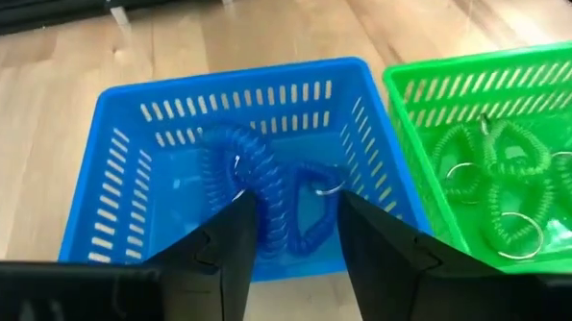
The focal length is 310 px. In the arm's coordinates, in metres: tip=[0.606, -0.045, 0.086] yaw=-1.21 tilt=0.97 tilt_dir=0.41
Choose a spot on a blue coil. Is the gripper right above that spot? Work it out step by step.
Blue coil: at (276, 180)
Where the gripper would land: (296, 265)
Offset right in the picture ≈ -0.007 m
Offset up in the picture ≈ 0.012 m
Picture right, in the arm's axes = (cos(yaw), sin(yaw)) = (cos(-1.21), sin(-1.21)) = (0.353, -0.936)
Picture up, in the arm's axes = (-sin(yaw), cos(yaw)) = (0.936, 0.353)
Move = offset right × picture right + offset up × picture up = -0.007 × (0.353, -0.936) + 0.012 × (0.936, 0.353) = (0.009, 0.011) m
Target = tip + move = (0.606, -0.045) + (0.009, 0.011) = (0.615, -0.034) m
Distance to move = √(0.009² + 0.011²) = 0.014 m
Lined up (within 0.02 m)? 0.014 < 0.02, so yes
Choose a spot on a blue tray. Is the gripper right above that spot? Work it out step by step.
Blue tray: at (308, 103)
Where the gripper would land: (296, 265)
Offset right in the picture ≈ 0.012 m
Offset up in the picture ≈ 0.088 m
Picture right, in the arm's axes = (cos(yaw), sin(yaw)) = (cos(-1.21), sin(-1.21)) = (0.353, -0.936)
Picture up, in the arm's axes = (-sin(yaw), cos(yaw)) = (0.936, 0.353)
Move = offset right × picture right + offset up × picture up = 0.012 × (0.353, -0.936) + 0.088 × (0.936, 0.353) = (0.087, 0.020) m
Target = tip + move = (0.606, -0.045) + (0.087, 0.020) = (0.693, -0.025) m
Distance to move = √(0.087² + 0.020²) = 0.089 m
Lined up (within 0.02 m)? 0.089 ≥ 0.02, so no
